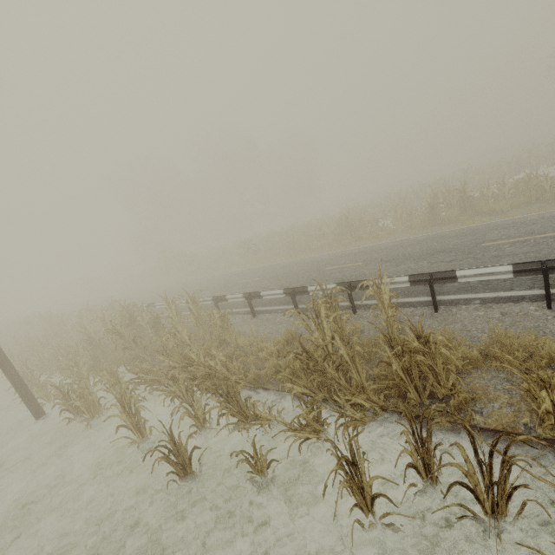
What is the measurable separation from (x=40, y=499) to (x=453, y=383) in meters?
8.91

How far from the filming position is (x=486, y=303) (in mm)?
6281

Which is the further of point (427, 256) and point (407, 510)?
point (427, 256)

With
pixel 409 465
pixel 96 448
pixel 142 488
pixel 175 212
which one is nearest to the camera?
pixel 409 465

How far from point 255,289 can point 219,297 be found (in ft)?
7.57

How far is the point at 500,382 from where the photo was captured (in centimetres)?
425

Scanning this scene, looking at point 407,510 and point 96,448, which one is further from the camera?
point 96,448

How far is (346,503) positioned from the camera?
4105mm

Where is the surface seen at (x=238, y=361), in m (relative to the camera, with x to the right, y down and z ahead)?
(-0.98, 2.09, 6.92)

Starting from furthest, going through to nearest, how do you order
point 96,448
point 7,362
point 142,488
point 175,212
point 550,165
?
point 175,212
point 550,165
point 7,362
point 96,448
point 142,488

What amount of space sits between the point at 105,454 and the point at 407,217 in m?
18.2

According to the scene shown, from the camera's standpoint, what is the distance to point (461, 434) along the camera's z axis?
399cm

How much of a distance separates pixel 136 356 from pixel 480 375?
392 inches

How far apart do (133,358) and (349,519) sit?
8.42m

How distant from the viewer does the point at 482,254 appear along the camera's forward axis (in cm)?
841

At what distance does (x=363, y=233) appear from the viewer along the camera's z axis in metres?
17.7
